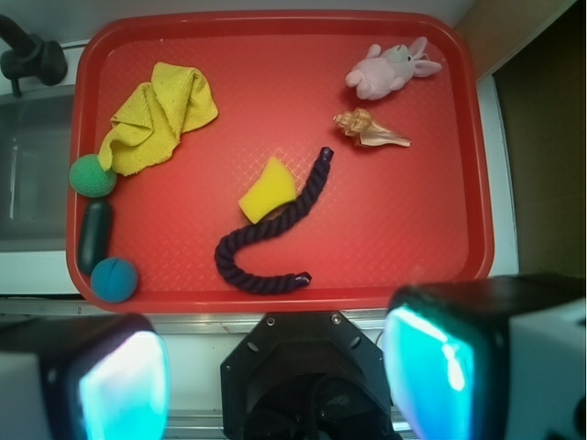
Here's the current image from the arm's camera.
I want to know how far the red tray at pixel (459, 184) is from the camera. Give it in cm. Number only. 28.5
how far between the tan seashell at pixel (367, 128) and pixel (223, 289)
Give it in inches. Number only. 7.7
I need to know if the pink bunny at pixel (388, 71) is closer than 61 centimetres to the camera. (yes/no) Yes
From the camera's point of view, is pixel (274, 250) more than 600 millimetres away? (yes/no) No
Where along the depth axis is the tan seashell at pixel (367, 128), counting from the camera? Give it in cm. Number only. 27.2
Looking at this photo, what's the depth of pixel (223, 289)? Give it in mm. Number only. 271
